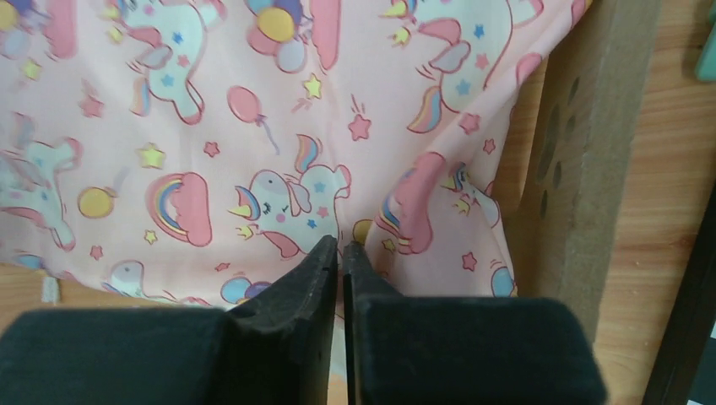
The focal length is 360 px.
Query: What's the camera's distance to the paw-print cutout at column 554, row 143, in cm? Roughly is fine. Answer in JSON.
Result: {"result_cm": 13}
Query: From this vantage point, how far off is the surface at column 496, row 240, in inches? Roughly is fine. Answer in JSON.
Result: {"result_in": 5}
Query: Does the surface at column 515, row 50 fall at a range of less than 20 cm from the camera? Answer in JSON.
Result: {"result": true}
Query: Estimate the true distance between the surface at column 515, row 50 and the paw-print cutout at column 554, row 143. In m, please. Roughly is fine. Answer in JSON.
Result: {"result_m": 0.04}
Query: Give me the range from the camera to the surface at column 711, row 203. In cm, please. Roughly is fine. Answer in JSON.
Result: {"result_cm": 22}
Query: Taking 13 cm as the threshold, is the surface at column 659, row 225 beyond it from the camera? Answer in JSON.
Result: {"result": true}
